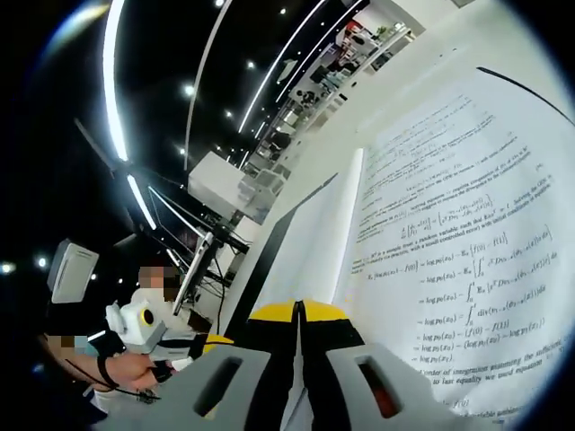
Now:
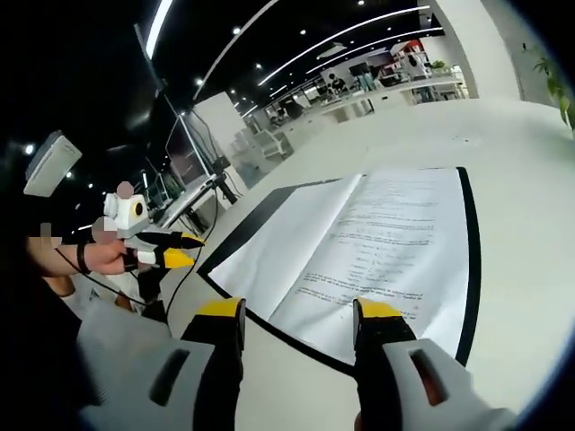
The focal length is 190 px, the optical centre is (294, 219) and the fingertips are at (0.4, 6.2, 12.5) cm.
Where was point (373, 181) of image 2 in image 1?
[382, 146]
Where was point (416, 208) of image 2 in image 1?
[471, 138]
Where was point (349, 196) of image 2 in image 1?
[360, 178]
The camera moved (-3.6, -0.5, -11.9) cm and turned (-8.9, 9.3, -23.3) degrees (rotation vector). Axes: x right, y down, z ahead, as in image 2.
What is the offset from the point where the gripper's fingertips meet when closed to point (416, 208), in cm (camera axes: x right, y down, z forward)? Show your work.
Same point in image 1: (471, 138)
Lens distortion: too large to triangulate
Estimated depth ≈ 20.6 cm
Right of the camera ≈ 15.5 cm
Down from the camera ≈ -1.4 cm
Offset = (right, down, depth) - fingertips = (15.5, -1.4, 20.6) - (0.4, 6.2, 12.5) = (15.1, -7.6, 8.1) cm
Between the fingers? no
